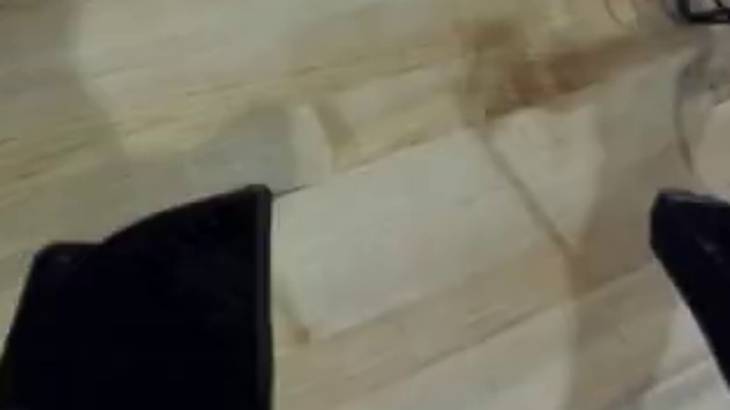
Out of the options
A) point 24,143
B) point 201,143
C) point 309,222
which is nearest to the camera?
point 24,143

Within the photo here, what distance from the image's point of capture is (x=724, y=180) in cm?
68.1

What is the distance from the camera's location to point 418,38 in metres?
0.54

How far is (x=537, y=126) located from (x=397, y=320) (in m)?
0.17

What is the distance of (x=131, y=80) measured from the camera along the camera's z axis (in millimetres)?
445

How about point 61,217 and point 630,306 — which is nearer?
point 61,217

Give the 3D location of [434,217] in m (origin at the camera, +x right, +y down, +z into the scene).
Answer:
(0.043, 0.008, 0.549)

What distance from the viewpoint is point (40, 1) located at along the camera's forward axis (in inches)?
16.51

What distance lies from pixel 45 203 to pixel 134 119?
6.5 centimetres

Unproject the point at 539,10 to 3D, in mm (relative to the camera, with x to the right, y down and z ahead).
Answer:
(118, -133, 586)

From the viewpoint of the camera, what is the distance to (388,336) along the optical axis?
1.755 ft

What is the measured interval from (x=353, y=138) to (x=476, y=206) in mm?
102

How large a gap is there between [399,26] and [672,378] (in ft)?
1.11

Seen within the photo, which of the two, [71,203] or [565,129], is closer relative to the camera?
[71,203]

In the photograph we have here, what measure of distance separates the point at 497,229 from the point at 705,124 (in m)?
0.21

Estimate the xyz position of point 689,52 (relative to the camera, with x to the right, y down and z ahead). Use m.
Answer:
(0.240, -0.115, 0.658)

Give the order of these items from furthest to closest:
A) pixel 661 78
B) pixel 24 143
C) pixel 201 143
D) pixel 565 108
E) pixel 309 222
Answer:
pixel 661 78, pixel 565 108, pixel 309 222, pixel 201 143, pixel 24 143

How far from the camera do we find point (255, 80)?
1.582 ft

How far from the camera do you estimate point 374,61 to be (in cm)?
52.1

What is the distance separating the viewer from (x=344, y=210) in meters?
0.52

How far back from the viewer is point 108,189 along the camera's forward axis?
1.449 feet

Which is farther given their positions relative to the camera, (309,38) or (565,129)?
(565,129)

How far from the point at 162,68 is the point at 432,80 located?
0.18 metres
